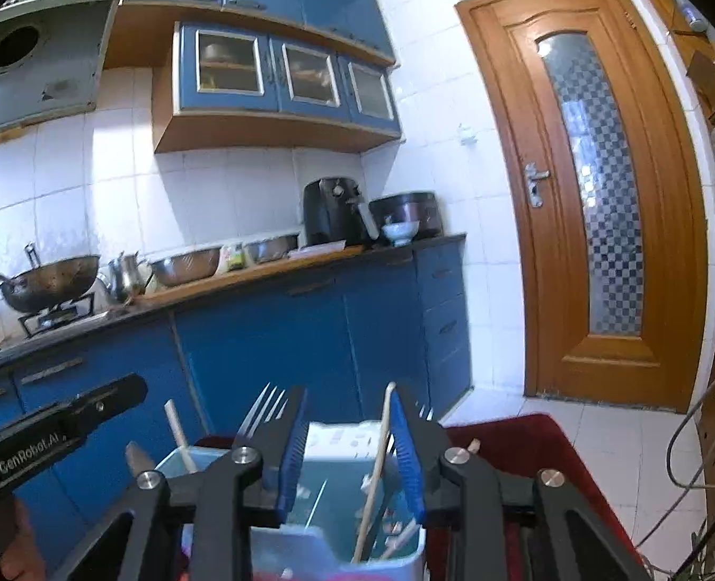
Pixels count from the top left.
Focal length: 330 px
Determine the additional camera distance of the point at [473, 97] over the light blue utensil holder at pixel [342, 575]. -> ~110.0 centimeters
Work out which of the point at [426, 173] and the point at [190, 494] is closer to the camera. -> the point at [190, 494]
Could you work out the distance between the point at [351, 80] and the point at [251, 76]? -> ~52.4 centimeters
i need the depth for the point at [351, 80] -> ~126.1 centimeters
So which is further, the point at [282, 555] or the point at [435, 200]? -> the point at [435, 200]
distance from camera to the point at [251, 76]? -> ~91.4 centimeters
Find the distance between the light blue utensil holder at pixel [342, 575] and the point at [435, 200]. -> ~142.5 centimeters
